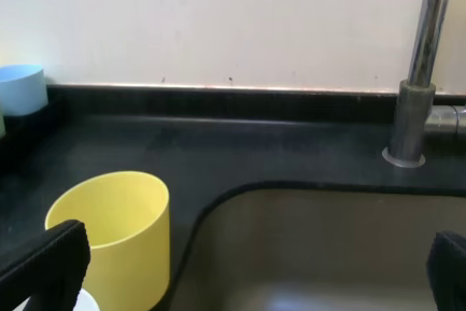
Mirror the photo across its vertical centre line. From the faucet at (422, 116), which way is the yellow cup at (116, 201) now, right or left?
Right
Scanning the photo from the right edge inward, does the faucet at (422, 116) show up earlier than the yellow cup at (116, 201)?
Yes
